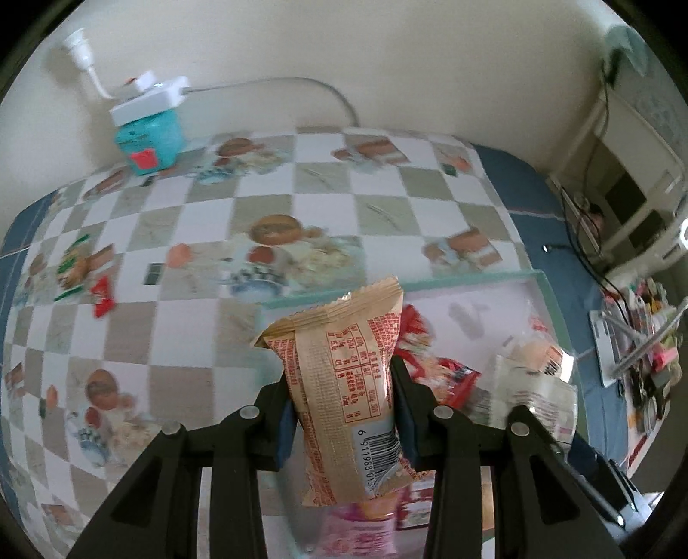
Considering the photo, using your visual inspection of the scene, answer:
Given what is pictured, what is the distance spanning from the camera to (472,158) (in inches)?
13.49

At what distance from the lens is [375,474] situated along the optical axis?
0.087m

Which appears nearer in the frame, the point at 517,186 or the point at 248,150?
the point at 248,150

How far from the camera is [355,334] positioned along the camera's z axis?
9.7 centimetres

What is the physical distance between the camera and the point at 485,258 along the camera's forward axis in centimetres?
26.4

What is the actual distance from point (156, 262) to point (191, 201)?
8.6cm

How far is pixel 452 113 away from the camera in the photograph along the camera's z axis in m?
0.335

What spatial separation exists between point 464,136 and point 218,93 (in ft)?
1.349

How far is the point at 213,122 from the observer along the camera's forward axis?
301 millimetres

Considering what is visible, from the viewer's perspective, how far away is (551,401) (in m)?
0.126

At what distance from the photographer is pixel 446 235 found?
270mm

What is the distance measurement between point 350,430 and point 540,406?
0.135 metres

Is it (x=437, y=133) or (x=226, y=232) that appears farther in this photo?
(x=437, y=133)

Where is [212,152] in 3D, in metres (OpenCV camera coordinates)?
(-0.186, -0.204, 0.302)

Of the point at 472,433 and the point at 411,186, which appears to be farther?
the point at 411,186

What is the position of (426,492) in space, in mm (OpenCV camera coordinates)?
(58, 137, 139)

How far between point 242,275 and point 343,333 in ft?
0.528
